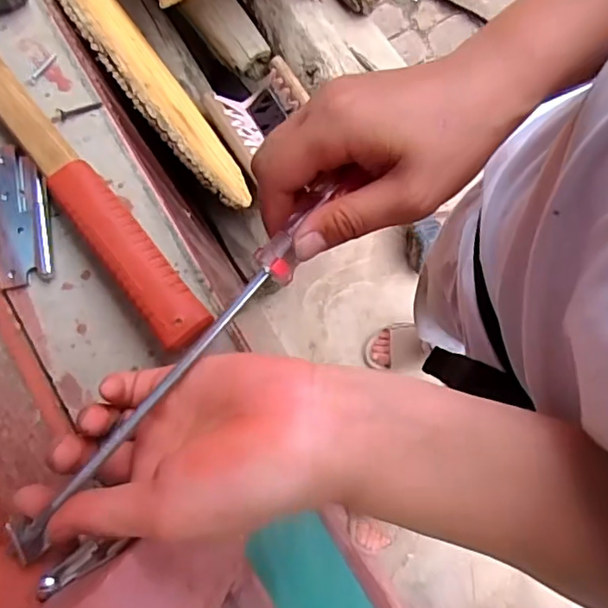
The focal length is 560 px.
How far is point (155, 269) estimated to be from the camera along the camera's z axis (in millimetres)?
327

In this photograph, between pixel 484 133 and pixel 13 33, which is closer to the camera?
pixel 484 133

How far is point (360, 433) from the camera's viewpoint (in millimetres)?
228

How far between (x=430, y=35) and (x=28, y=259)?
1924mm

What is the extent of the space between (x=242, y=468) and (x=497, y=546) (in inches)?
5.33

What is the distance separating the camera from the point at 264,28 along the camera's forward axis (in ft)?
3.75

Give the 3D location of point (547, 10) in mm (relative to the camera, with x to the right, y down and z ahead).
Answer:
(116, -140, 255)

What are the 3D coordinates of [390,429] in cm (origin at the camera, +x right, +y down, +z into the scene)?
(3.6, 5.0, 23.3)

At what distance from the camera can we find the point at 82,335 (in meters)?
0.36

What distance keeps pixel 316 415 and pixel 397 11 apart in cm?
208.7

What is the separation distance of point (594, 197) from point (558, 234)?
31 mm

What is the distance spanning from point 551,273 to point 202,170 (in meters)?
0.53

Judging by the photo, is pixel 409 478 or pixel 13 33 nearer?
pixel 409 478

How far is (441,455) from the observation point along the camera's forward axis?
0.790 feet

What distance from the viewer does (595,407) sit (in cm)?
23.7

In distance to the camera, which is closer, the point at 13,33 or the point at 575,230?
the point at 575,230

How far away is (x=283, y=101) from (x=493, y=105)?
95.7 cm

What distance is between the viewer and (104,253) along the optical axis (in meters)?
0.33

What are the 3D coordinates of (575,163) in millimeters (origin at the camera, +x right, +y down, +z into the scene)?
(118, -62, 237)

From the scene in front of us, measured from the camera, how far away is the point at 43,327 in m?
0.36

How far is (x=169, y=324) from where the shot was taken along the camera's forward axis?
0.32 metres
